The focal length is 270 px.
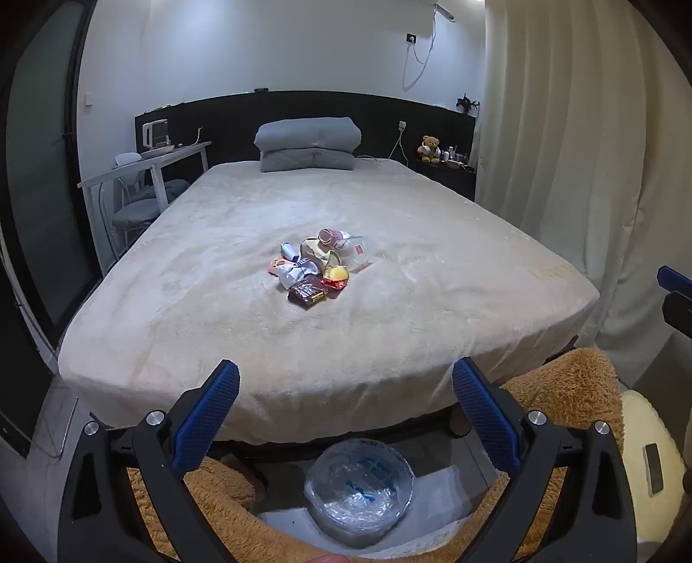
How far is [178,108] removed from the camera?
143.0 centimetres

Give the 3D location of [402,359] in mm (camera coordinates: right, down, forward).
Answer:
(88, 112, 413)

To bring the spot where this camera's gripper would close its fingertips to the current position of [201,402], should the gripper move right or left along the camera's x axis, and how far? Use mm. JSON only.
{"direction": "left", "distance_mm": 51}

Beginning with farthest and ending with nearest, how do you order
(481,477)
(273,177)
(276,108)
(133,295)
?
1. (276,108)
2. (273,177)
3. (481,477)
4. (133,295)

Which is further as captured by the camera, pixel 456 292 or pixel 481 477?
pixel 481 477

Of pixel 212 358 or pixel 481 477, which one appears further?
pixel 481 477

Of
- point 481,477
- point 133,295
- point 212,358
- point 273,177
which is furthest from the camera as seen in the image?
point 273,177

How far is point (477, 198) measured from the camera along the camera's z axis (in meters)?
2.048

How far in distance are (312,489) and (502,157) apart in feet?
7.639

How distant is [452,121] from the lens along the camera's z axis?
1989mm

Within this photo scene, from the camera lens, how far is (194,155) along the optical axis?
1683 mm

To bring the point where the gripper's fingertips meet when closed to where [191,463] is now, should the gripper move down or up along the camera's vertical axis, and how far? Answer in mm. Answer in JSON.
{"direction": "down", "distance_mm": 21}

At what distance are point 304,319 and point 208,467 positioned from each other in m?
0.310

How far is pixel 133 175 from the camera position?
1383 millimetres

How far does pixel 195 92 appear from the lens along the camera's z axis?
4.698 feet

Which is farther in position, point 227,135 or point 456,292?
point 227,135

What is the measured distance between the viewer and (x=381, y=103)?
1808 mm

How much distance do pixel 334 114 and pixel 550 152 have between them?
1.606m

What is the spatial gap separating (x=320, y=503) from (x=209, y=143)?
88.40 inches

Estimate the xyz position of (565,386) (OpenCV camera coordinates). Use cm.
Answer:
(32.8, 14.6, 28.0)

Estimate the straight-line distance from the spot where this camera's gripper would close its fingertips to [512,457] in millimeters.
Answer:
90

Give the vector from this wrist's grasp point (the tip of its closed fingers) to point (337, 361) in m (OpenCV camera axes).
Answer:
(-0.015, 0.075, 0.268)

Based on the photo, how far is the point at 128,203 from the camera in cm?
131.2

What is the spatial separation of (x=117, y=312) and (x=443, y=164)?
7.767ft

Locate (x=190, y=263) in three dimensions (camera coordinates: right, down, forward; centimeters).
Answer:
(-36.5, -5.9, 54.4)

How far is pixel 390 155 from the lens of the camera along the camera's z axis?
2.071 m

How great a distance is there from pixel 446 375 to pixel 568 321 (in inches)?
16.78
